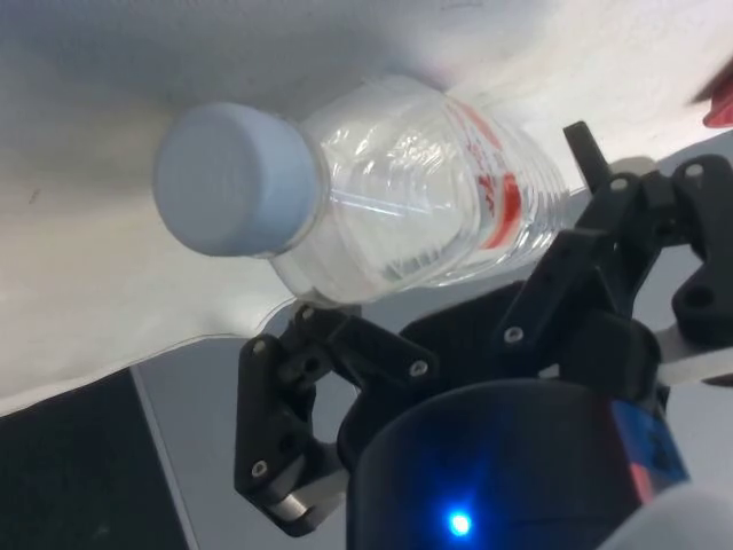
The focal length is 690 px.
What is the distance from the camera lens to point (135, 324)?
0.492 metres

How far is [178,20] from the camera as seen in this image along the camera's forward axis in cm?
14.1

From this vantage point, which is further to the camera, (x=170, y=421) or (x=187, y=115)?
(x=170, y=421)

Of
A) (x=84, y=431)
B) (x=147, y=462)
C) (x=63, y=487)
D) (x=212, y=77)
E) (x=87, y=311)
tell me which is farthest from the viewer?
(x=147, y=462)

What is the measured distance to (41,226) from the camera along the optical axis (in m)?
0.229

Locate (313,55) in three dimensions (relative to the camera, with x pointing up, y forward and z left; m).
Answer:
(0.059, 0.177, 0.014)

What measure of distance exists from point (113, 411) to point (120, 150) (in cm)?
120.6

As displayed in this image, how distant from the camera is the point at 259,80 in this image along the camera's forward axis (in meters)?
0.180

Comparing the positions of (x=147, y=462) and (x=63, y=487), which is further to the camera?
(x=147, y=462)

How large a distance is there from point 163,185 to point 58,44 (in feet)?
0.106

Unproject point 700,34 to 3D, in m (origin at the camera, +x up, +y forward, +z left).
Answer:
(0.105, 0.291, -0.138)

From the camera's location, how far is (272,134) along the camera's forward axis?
14.7cm

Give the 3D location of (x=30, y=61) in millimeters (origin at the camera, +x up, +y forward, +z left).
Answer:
(44, 136, 66)

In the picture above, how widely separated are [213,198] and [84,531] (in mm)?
1136

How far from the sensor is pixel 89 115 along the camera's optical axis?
16.6 cm

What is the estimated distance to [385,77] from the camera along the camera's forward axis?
20.9cm

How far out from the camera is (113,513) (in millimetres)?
1200

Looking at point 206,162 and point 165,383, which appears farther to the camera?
point 165,383

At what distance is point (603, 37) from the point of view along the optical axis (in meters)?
0.248

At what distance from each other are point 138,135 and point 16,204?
0.153ft

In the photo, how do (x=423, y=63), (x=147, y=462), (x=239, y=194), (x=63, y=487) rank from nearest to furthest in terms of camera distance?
(x=239, y=194) → (x=423, y=63) → (x=63, y=487) → (x=147, y=462)

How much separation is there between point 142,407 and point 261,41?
4.382 ft

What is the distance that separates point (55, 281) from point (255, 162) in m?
0.197
